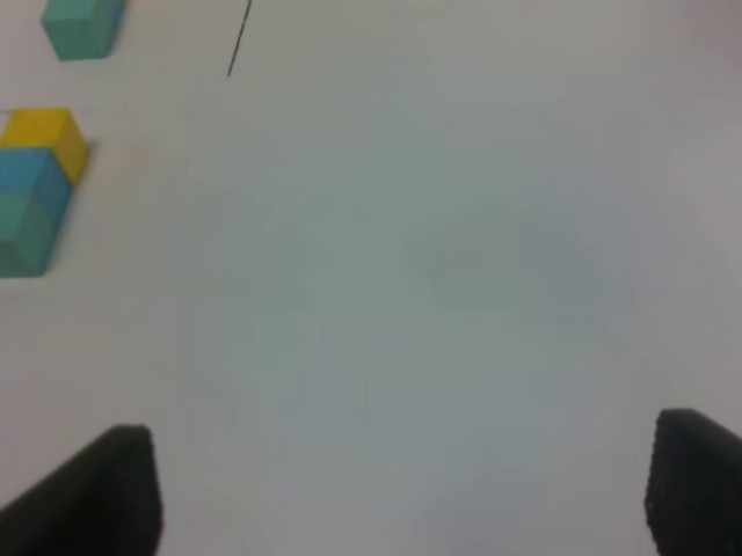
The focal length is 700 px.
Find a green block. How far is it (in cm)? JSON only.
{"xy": [27, 231], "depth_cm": 43.9}
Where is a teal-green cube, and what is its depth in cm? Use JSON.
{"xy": [78, 26], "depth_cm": 56.6}
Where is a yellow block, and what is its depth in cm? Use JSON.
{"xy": [50, 127], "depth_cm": 48.1}
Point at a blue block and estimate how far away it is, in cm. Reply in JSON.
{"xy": [29, 170], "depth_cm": 45.8}
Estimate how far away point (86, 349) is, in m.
0.42
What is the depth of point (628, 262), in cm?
45.0
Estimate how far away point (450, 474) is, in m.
0.37
